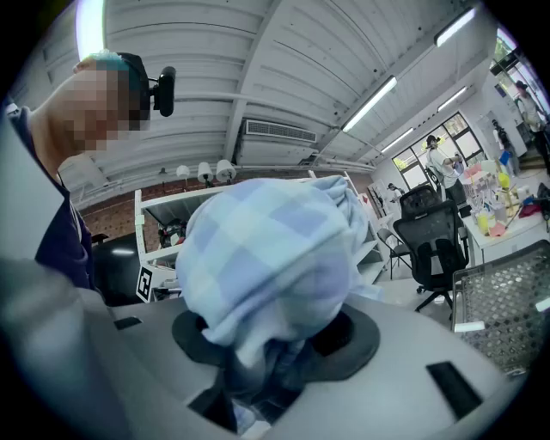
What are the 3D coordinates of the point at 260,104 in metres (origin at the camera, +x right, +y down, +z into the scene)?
(-0.191, -1.464, 1.317)

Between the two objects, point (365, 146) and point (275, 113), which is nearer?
point (275, 113)

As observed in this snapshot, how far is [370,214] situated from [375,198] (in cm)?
203.6

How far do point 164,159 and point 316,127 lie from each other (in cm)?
254.0

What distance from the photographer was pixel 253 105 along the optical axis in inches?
51.23

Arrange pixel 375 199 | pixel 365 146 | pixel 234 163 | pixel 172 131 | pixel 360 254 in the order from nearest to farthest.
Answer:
pixel 172 131 < pixel 360 254 < pixel 234 163 < pixel 365 146 < pixel 375 199

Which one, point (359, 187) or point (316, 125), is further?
point (359, 187)

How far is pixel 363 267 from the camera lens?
6.603ft

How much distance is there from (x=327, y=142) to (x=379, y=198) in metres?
2.566

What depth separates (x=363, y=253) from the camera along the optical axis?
1.622m

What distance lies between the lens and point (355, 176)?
3815 mm

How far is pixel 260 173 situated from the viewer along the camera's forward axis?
2.166m

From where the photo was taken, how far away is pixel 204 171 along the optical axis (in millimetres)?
1110

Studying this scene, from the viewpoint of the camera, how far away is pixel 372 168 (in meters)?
3.892

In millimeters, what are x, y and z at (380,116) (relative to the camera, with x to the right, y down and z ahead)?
(2340, -2328, 1966)

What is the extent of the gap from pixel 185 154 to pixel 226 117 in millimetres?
807

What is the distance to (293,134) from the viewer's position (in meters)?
1.678

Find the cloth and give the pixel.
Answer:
(266, 257)
